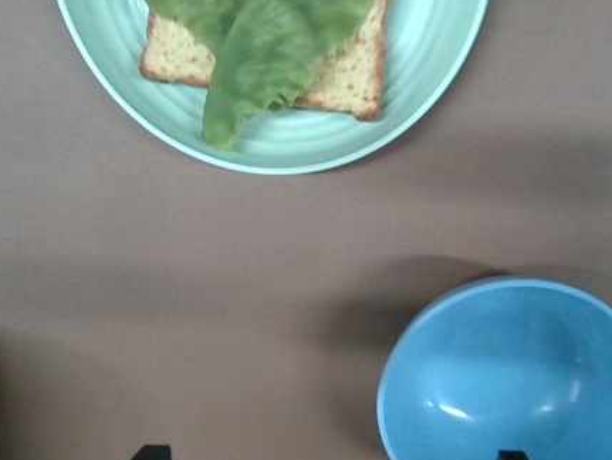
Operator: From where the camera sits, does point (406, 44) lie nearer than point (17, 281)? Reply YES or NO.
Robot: YES
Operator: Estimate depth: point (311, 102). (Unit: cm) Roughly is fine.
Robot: 27cm
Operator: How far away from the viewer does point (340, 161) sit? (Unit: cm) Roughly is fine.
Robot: 27cm
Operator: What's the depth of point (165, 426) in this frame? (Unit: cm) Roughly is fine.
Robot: 35cm
